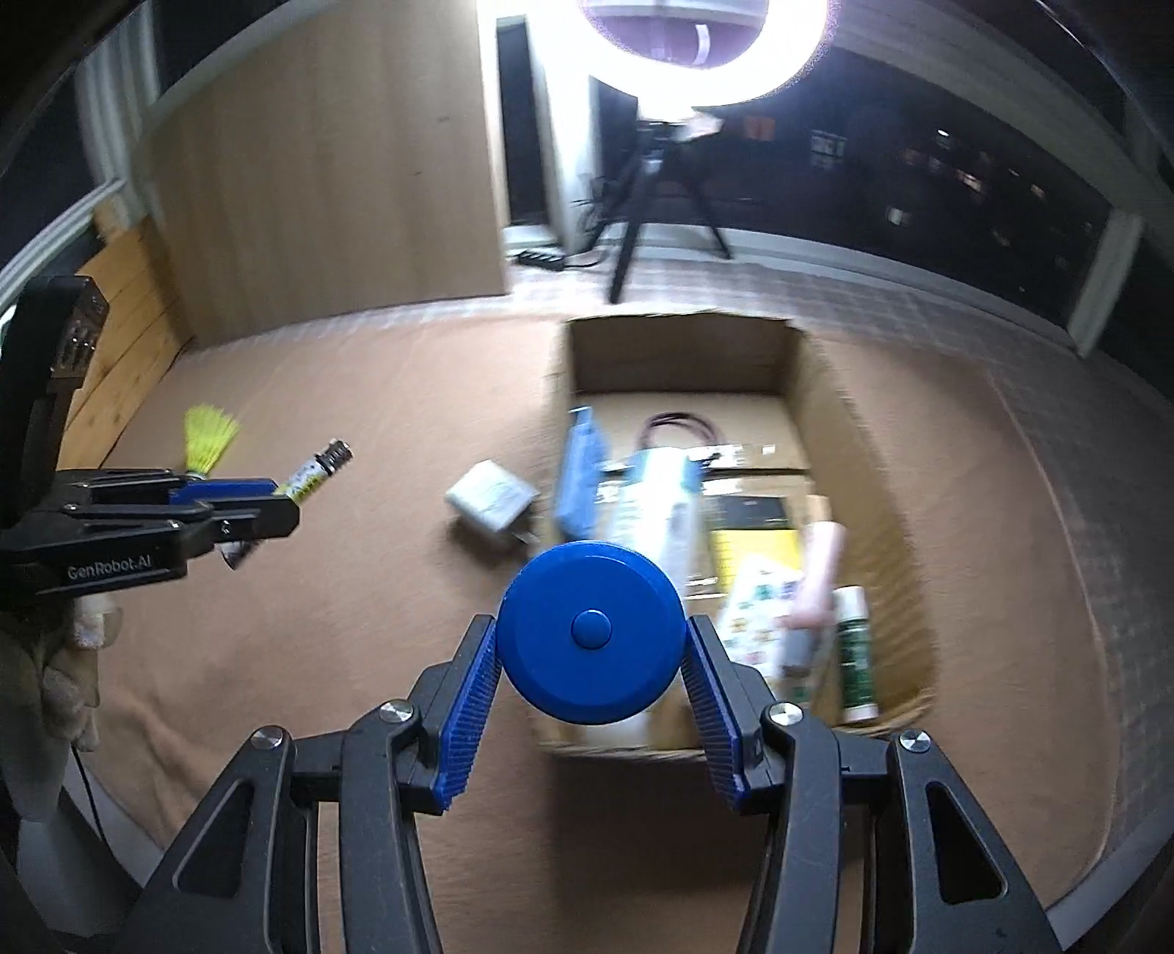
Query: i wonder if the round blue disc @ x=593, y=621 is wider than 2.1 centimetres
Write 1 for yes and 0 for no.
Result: 1
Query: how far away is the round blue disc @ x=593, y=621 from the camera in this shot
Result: 10.9 centimetres
